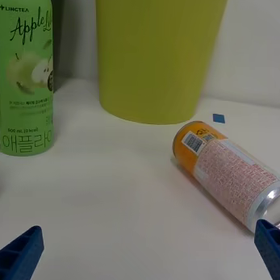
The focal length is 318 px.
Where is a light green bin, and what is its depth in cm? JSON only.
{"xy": [160, 36], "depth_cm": 39.8}
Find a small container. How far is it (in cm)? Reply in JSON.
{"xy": [232, 176], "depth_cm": 27.4}
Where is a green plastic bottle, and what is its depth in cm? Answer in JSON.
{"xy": [18, 84], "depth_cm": 30.0}
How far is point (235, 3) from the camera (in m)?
0.54
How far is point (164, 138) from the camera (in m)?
0.42
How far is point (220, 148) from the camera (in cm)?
30.0
